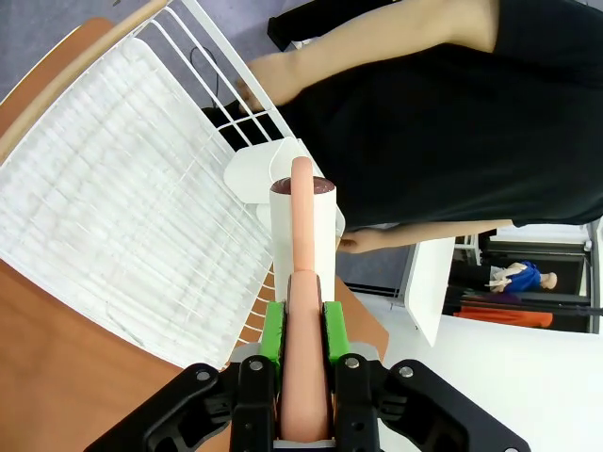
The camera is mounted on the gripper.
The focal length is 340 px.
Q: Need depth of the lint roller @ [303, 221] from the camera.
A: about 15.0 centimetres
Q: If you stretched a string from point [300, 231] straight to the lint roller @ [303, 221], how long would it be?
A: about 0.4 centimetres
Q: Work out whether point [153, 27] or point [93, 142] is the more distant one.
A: point [153, 27]
